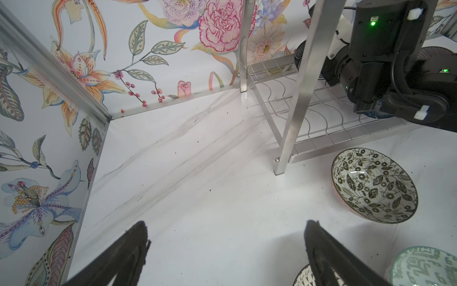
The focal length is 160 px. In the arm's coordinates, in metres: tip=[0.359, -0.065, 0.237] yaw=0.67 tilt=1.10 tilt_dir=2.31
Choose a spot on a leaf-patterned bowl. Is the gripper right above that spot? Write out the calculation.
Leaf-patterned bowl: pixel (373, 186)
Spot straight below the gripper: (241, 252)
Gap right in the image ≈ 0.250 m
Gap up in the image ≈ 0.092 m
Image right, in the arm's axes = (cos(yaw), sin(yaw)) = (cos(0.67), sin(0.67)) = (0.784, 0.621)
Image up, in the arm's axes = (-sin(yaw), cos(yaw)) = (-0.621, 0.784)
Move = gap right * image right + gap up * image up = 0.250 * (0.784, 0.621) + 0.092 * (-0.621, 0.784) = (0.139, 0.227) m
New position = tip + move = (0.359, -0.065) + (0.139, 0.227) = (0.498, 0.162) m
Distance to move = sqrt(0.139^2 + 0.227^2) = 0.266 m
Lined up (within 0.02 m)? 0.266 >= 0.02, so no
